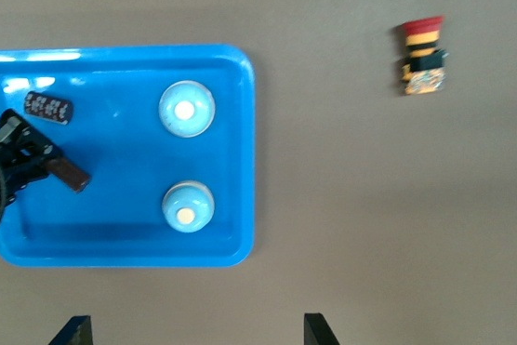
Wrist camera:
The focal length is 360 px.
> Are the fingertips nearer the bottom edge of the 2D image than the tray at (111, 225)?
Yes.
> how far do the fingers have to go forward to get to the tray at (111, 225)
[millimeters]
311mm.
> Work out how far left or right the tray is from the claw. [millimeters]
Left 132mm.
